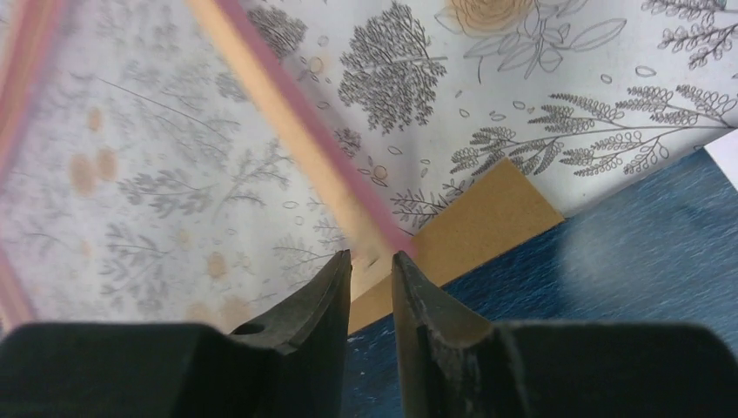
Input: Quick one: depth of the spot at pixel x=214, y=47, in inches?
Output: approx. 9.6 inches
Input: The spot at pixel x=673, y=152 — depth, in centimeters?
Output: approx. 14.7 centimeters
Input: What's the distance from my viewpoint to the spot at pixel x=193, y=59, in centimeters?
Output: approx. 25.4 centimeters
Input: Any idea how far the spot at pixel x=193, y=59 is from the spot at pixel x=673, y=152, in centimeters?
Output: approx. 27.5 centimeters
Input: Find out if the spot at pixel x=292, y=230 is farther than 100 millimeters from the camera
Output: yes
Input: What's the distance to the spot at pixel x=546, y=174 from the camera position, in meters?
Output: approx. 0.168 meters
